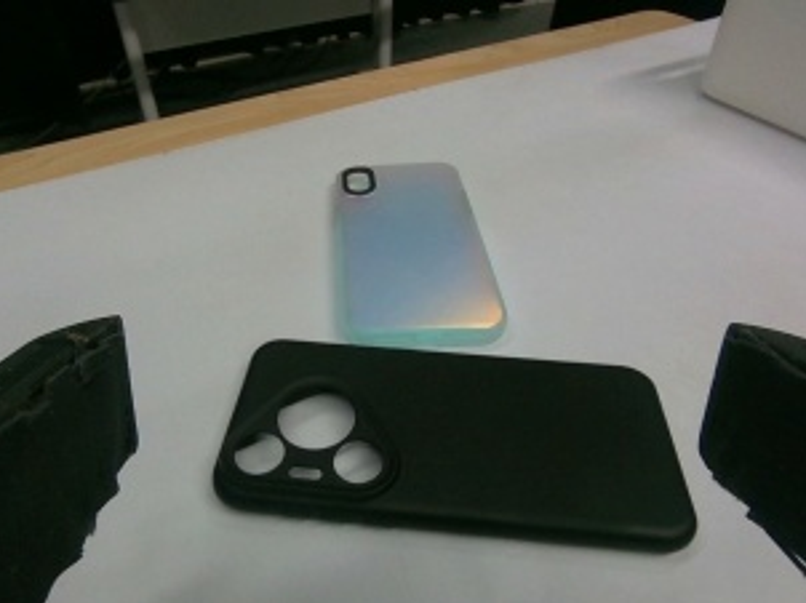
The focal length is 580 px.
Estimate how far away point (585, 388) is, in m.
0.23
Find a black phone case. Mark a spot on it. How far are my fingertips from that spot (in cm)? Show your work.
Where the fingertips would meet: pixel (412, 359), depth ≈ 11.4 cm
Black phone case: pixel (521, 446), depth ≈ 20.8 cm
Forward = object depth - fingertip depth = 20.8 - 11.4 = 9.4 cm
Right of the fingertips ≈ 4.7 cm
Down from the fingertips ≈ 3.8 cm
Total distance = √(forward² + right² + down²) = √(9.4² + 4.7² + 3.8²) = 11.2 cm
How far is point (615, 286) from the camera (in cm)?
28.7
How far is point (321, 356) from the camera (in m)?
0.24
